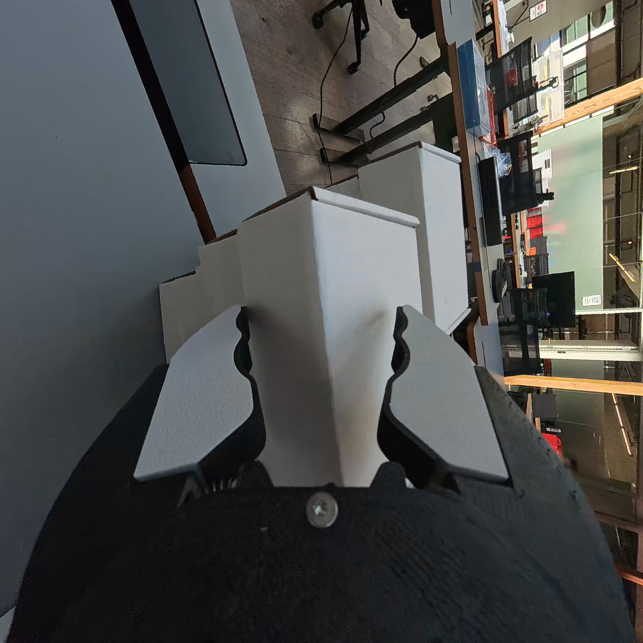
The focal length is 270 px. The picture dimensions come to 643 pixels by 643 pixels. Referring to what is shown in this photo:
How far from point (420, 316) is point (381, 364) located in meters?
0.04

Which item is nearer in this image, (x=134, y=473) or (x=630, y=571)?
(x=134, y=473)

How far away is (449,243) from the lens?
241mm

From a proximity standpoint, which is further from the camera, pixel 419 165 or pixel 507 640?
pixel 419 165

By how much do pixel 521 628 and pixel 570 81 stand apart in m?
7.84

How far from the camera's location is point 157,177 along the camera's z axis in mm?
310

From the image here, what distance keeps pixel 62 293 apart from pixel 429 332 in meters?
0.31

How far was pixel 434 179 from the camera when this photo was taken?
0.21 meters

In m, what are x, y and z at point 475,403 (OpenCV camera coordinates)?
(0.043, 0.023, 0.075)

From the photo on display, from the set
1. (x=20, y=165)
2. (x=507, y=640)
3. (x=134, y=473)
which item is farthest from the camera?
(x=20, y=165)

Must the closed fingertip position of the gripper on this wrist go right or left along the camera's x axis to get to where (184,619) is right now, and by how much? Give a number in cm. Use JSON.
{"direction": "left", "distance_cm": 2.0}

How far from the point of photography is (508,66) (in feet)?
8.54

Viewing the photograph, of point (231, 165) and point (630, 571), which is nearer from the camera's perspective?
point (231, 165)

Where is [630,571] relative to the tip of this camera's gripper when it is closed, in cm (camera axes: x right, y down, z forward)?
(528.9, 429.4, 447.4)

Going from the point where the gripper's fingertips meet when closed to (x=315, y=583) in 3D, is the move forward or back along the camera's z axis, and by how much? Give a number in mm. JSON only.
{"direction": "back", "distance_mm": 103}

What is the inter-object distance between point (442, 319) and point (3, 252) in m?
0.37

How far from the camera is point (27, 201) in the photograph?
232mm

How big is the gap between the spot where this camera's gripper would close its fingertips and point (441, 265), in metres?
0.14

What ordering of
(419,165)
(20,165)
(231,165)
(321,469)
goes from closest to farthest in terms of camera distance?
(321,469), (419,165), (20,165), (231,165)

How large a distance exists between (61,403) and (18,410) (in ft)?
0.08

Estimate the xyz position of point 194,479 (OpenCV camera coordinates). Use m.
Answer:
(-0.028, 0.035, 0.060)

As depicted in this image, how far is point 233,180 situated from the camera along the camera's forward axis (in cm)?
38.7

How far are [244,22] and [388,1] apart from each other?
7.154 feet

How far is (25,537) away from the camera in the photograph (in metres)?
0.22

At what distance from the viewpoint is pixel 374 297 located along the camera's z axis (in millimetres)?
134

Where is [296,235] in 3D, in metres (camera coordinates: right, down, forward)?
(-0.010, -0.035, 0.110)

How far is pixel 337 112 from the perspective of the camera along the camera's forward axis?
1832mm
